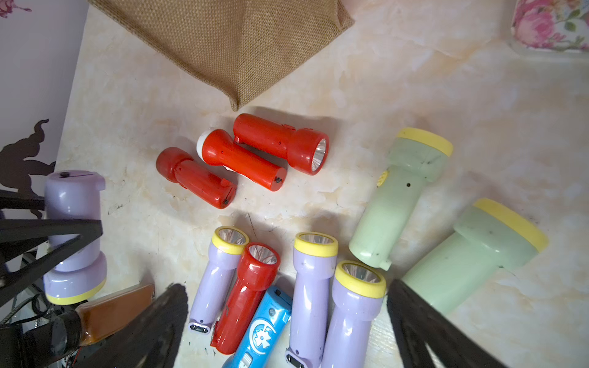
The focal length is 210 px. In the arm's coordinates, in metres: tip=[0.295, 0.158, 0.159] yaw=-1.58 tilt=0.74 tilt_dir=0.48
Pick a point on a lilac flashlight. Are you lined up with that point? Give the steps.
Lilac flashlight: at (316, 246)
Where the gripper would land if lowered vertically: (336, 252)
Error right in the image ≈ -0.017 m
Error up in the image ≈ 0.006 m
Image right, in the arm's axes = (cos(yaw), sin(yaw)) = (cos(-1.58), sin(-1.58)) = (-0.009, -1.000)
Image up, in the arm's axes = (-sin(yaw), cos(yaw)) = (1.000, -0.009)
Move = error right * image right + error up * image up = -0.017 * (-0.009, -1.000) + 0.006 * (1.000, -0.009) = (0.006, 0.017) m
Goal = tip + move = (0.295, 0.158) + (0.006, 0.017) = (0.301, 0.175) m
Distance to move = sqrt(0.006^2 + 0.017^2) = 0.018 m
Lined up (within 0.02 m)? 0.018 < 0.02, so yes
